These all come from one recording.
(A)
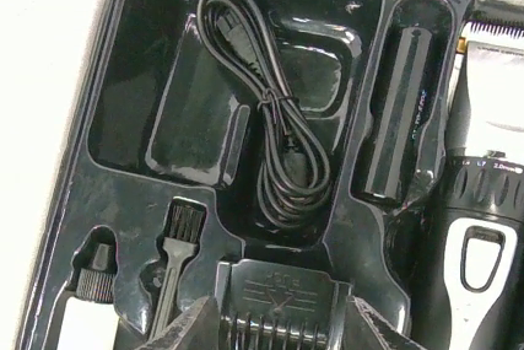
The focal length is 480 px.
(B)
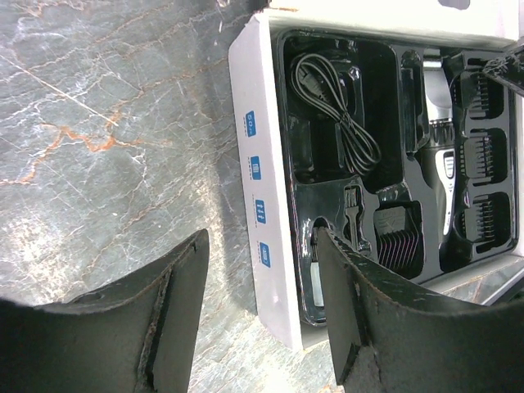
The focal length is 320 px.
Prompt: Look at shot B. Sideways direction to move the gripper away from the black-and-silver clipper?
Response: left

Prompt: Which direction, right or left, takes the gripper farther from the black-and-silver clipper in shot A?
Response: left

